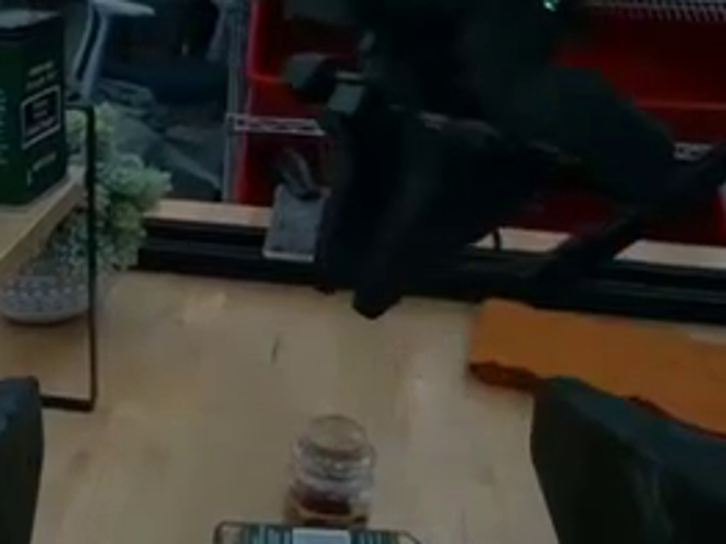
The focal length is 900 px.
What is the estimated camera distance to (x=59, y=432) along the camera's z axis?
0.482m

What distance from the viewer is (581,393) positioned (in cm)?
10.5

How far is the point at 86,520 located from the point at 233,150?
5.859 ft

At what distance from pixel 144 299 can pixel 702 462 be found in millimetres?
599

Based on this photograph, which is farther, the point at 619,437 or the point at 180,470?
the point at 180,470

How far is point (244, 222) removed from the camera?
0.795 m

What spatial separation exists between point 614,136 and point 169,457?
0.958 ft

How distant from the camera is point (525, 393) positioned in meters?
0.593

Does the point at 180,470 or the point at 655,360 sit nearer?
the point at 180,470

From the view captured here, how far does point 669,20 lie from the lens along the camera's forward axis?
7.350 ft

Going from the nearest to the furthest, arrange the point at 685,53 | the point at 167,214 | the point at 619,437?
the point at 619,437 < the point at 167,214 < the point at 685,53

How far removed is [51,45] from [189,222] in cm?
39.3

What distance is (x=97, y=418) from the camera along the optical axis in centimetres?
49.9

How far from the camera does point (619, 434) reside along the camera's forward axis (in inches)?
3.70

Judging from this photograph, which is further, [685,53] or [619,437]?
[685,53]

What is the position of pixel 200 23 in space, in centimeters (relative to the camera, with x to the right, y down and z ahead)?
(-63.7, -96.5, 339.9)

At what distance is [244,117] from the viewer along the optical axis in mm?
2039

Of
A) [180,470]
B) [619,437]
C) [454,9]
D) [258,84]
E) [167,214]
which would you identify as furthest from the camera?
[258,84]

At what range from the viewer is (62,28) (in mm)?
396

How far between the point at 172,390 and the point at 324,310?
0.547ft

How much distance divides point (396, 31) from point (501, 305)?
0.385 metres

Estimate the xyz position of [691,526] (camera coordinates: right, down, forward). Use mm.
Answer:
(28, 22, 84)

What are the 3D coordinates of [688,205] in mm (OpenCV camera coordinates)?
(232, -49, 698)
